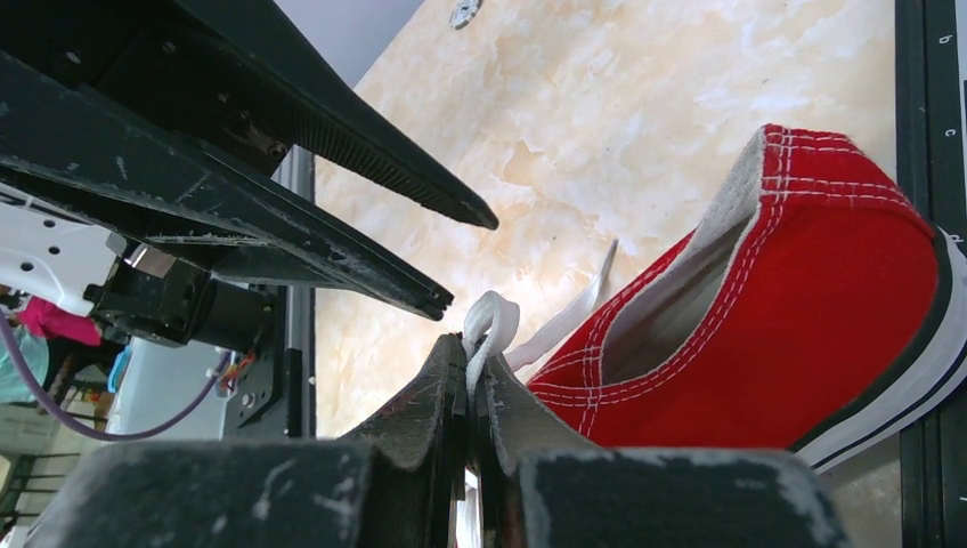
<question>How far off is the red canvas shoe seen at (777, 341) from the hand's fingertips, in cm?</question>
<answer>Around 8.3 centimeters</answer>
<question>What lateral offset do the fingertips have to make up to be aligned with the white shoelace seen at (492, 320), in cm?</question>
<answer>Right 0.6 centimeters</answer>
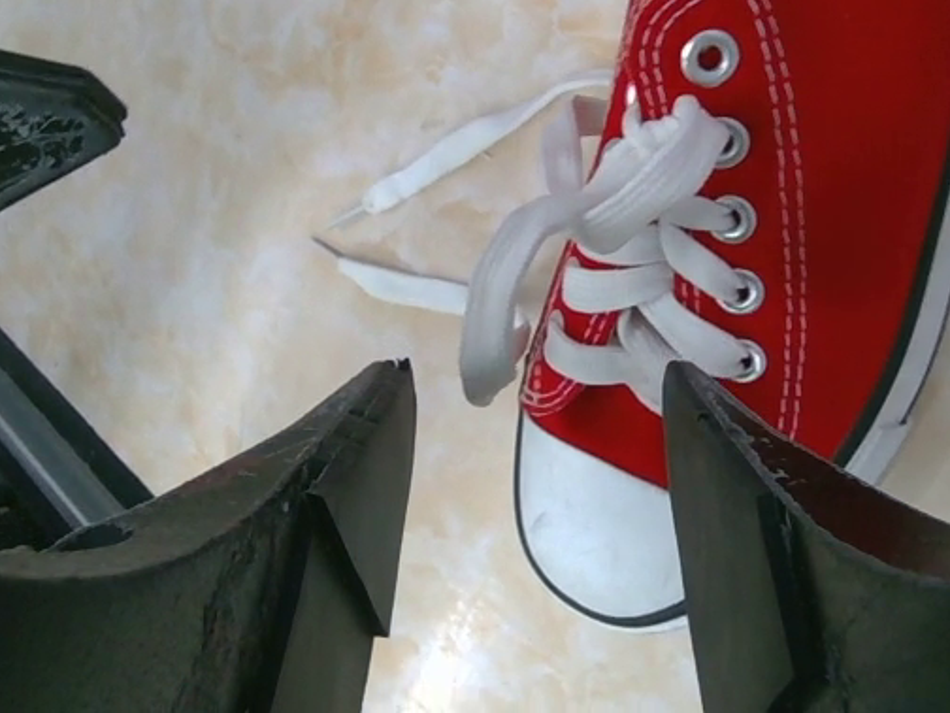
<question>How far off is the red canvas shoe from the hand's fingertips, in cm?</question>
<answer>Around 5.3 centimeters</answer>
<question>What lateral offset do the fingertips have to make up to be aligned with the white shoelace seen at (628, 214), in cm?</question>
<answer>Right 1.8 centimeters</answer>
